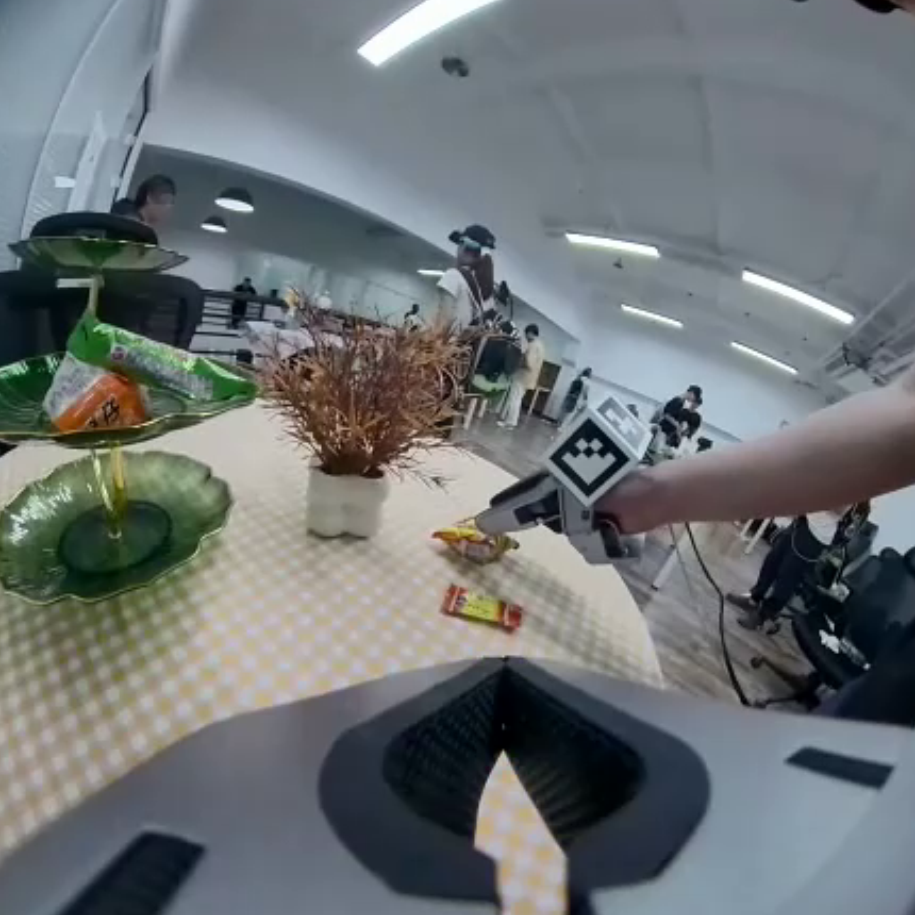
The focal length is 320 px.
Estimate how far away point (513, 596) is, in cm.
37.2
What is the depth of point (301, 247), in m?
2.791
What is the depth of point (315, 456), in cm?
30.9
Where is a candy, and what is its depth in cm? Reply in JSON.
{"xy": [462, 603], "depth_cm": 32.5}
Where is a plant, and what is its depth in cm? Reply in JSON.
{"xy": [367, 398], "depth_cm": 25.7}
